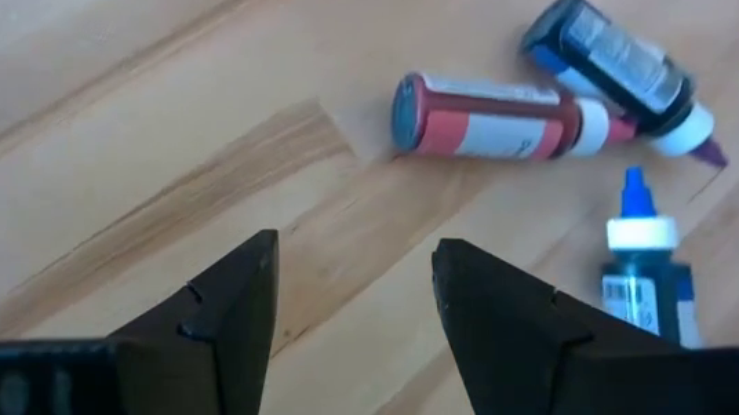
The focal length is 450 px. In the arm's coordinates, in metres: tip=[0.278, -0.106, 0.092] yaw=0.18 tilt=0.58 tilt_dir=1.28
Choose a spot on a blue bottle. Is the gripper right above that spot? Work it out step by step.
Blue bottle: pixel (648, 291)
Going straight down, the gripper lands at: (285, 249)
Gap right in the image ~ 0.155 m
Gap up in the image ~ -0.019 m
Image right, in the arm's axes = (cos(yaw), sin(yaw)) = (cos(0.18), sin(0.18)) = (0.984, 0.179)
Image up, in the arm's axes = (-sin(yaw), cos(yaw)) = (-0.179, 0.984)
Move = gap right * image right + gap up * image up = 0.155 * (0.984, 0.179) + (-0.019) * (-0.179, 0.984) = (0.156, 0.009) m
Target = tip + move = (0.278, -0.106) + (0.156, 0.009) = (0.434, -0.097) m
Distance to move = sqrt(0.156**2 + 0.009**2) = 0.156 m
Lined up (within 0.02 m)? 0.156 >= 0.02, so no
